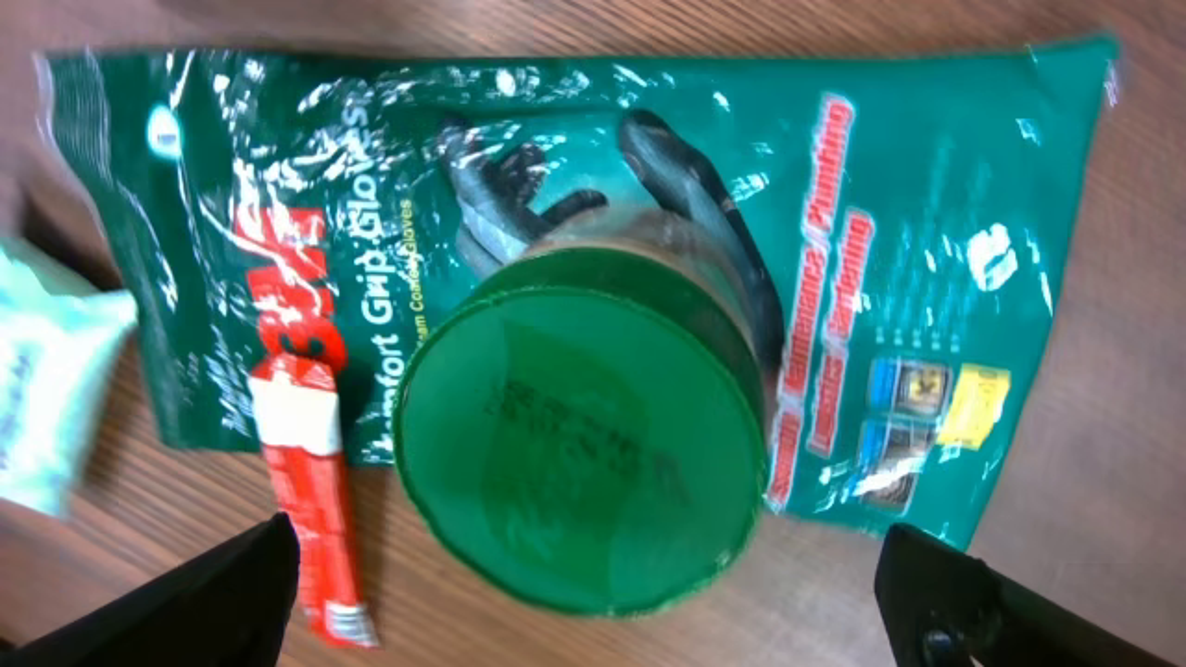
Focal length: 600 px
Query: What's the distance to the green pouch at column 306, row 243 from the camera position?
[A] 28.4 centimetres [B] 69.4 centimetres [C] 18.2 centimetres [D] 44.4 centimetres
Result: C
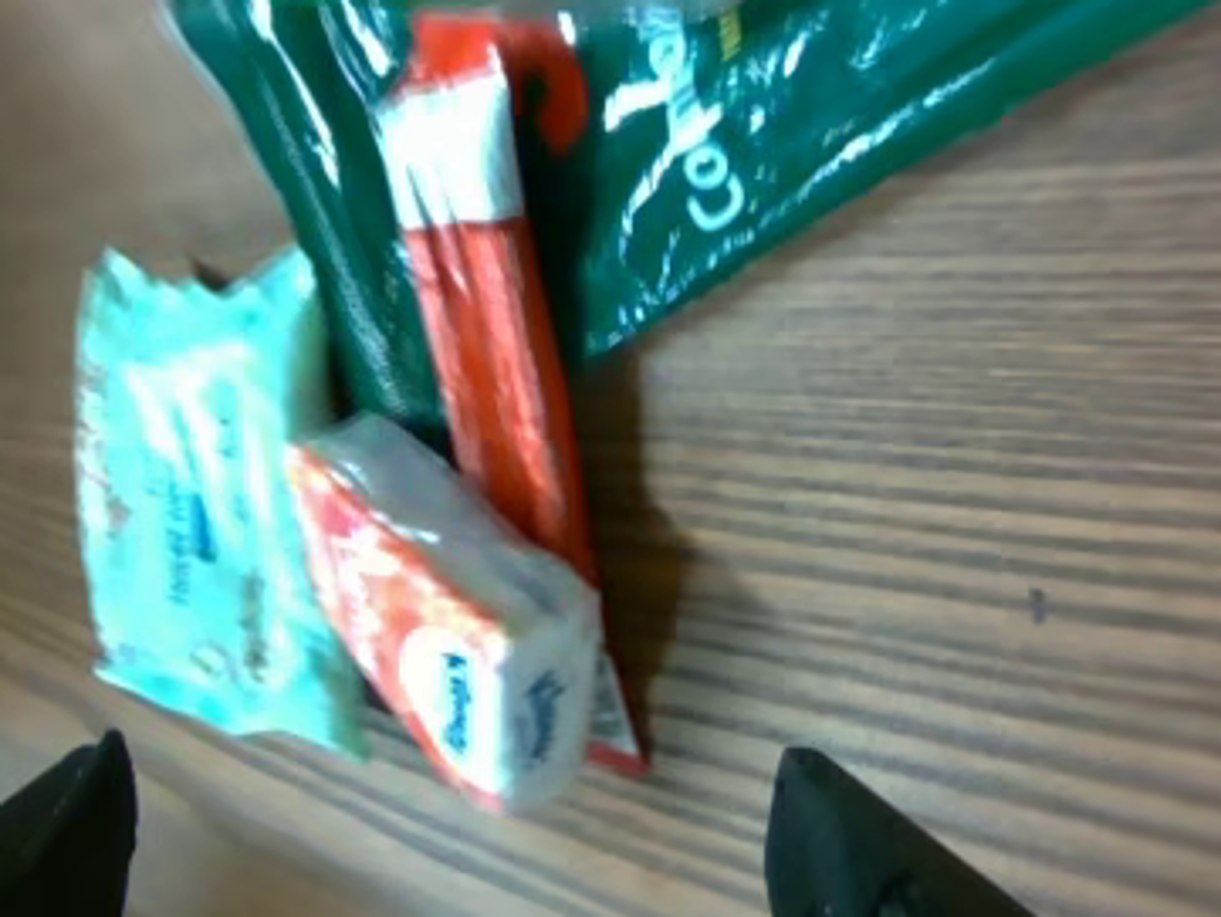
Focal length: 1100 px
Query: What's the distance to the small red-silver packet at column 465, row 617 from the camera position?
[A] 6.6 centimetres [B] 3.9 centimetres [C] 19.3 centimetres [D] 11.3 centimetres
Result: C
